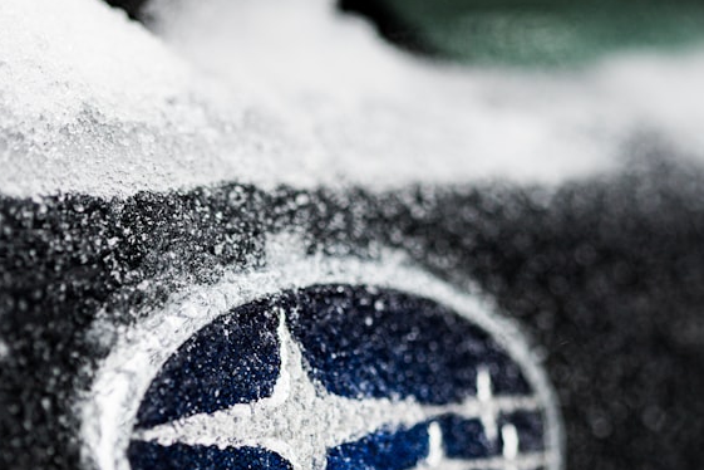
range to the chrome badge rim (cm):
42.3
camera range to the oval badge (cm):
42.5
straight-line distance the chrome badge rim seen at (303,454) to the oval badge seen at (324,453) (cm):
0.5
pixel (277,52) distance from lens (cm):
46.1
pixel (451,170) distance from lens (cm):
47.3
